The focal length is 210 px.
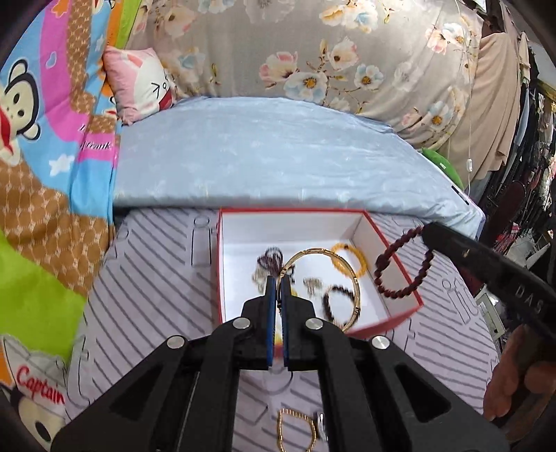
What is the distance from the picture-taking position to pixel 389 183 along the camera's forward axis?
0.520m

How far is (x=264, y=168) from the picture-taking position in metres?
0.442

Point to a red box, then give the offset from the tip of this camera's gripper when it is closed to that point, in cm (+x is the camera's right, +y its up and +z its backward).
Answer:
(220, 271), offset (-6.0, -1.3, -8.2)

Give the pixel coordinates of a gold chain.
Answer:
[295,431]

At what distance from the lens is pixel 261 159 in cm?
47.2

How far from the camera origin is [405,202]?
0.457 meters

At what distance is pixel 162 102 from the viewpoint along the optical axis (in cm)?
70.4

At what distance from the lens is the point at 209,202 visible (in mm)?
355

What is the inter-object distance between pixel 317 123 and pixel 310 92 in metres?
0.275

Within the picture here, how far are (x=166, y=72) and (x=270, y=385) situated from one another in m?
1.182

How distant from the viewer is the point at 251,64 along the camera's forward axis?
0.798m

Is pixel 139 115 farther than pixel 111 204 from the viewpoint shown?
Yes

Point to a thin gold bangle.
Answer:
(358, 296)

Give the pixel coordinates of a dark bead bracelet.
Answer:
[339,301]

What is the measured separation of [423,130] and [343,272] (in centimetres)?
119.2

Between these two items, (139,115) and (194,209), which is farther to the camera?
(139,115)

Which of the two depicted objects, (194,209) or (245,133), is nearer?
(194,209)

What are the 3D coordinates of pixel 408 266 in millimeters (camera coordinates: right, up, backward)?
(238, -74, -335)

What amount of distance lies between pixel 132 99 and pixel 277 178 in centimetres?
66.0

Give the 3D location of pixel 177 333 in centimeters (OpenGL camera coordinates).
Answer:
(-11.6, -12.3, -20.2)

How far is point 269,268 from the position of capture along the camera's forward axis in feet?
0.952
